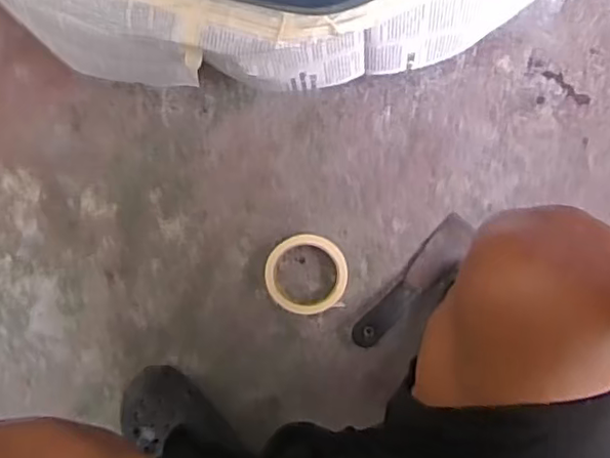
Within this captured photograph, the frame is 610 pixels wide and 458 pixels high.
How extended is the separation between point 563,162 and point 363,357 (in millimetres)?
344

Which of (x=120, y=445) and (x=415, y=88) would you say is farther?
(x=415, y=88)

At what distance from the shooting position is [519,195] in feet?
2.503

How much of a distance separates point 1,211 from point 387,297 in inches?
20.33

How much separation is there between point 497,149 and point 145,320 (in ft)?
1.638

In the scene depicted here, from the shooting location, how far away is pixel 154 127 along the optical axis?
2.600 feet

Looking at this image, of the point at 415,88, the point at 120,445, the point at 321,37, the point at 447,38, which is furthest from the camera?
the point at 415,88

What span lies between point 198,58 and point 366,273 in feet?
1.090

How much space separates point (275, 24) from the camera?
22.59 inches

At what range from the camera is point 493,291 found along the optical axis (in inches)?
15.19

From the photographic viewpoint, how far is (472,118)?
2.482 feet

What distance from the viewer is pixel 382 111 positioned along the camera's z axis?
766 millimetres

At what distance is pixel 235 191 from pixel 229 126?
0.081m

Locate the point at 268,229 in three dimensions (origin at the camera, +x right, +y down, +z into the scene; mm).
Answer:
(-47, 0, 790)

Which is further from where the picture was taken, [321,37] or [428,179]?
[428,179]

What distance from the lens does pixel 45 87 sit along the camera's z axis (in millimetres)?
801

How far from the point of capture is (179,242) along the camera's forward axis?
803 mm

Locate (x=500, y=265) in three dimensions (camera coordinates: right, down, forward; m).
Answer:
(0.119, 0.022, 0.380)

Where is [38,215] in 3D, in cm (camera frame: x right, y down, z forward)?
(-35.0, -1.7, 82.0)

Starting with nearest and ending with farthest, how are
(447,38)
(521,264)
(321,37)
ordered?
1. (521,264)
2. (321,37)
3. (447,38)

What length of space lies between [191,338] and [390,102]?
1.298 feet

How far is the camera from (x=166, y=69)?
0.669 metres

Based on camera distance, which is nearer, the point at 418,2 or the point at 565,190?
the point at 418,2
